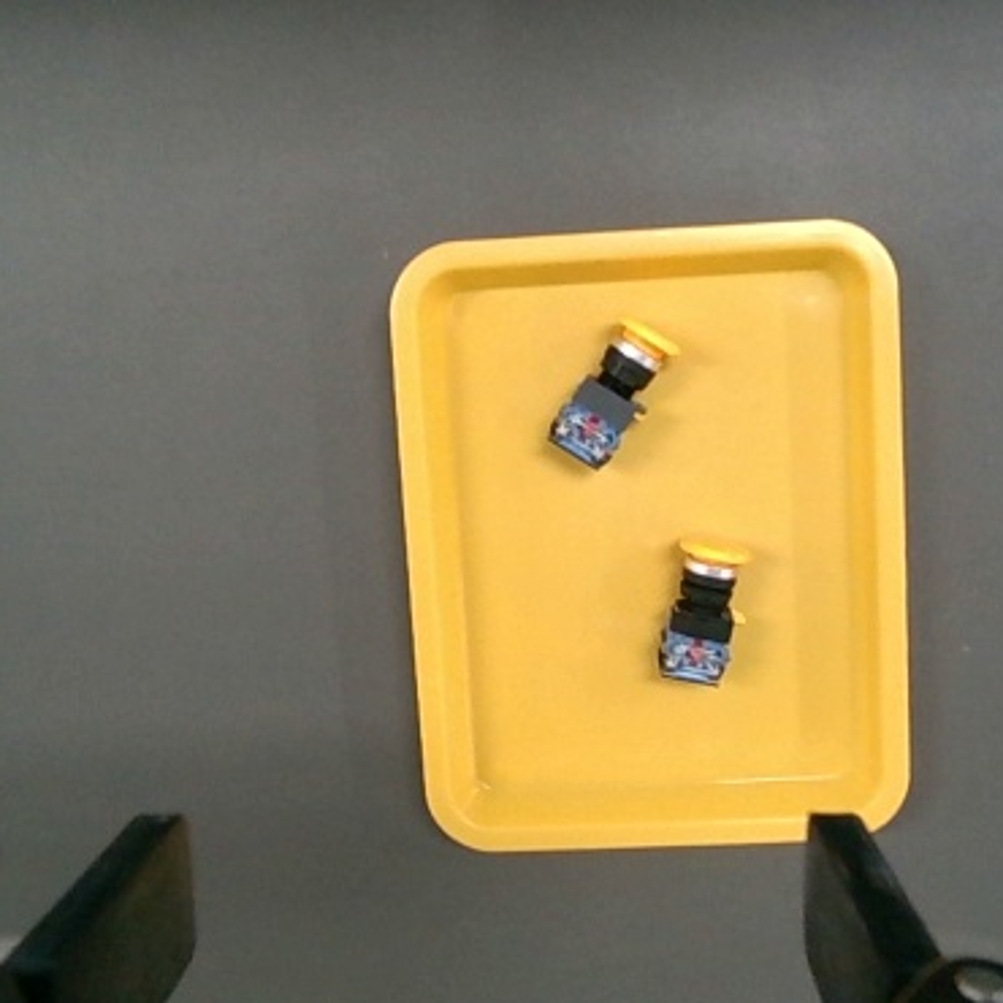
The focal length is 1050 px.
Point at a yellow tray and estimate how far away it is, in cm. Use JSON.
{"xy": [765, 448], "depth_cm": 57.9}
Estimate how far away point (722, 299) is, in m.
0.572
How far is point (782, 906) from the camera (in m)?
0.606
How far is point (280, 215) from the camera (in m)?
0.586
